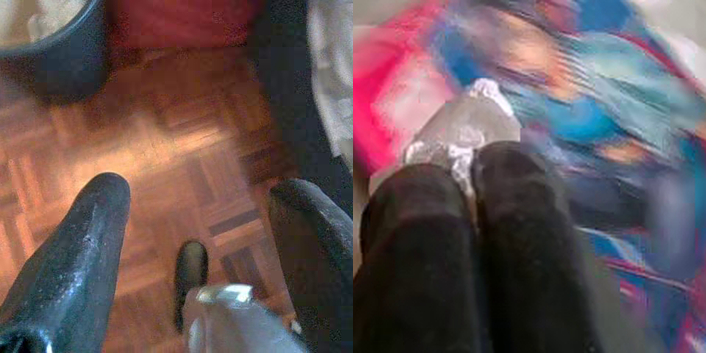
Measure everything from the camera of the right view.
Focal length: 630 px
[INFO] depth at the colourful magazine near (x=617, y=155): 29.9 centimetres.
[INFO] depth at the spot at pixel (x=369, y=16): 28.6 centimetres.
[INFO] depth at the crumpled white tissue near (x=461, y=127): 10.8 centimetres.
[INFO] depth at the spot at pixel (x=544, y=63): 29.8 centimetres.
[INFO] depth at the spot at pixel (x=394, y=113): 27.6 centimetres.
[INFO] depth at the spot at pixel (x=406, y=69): 28.1 centimetres.
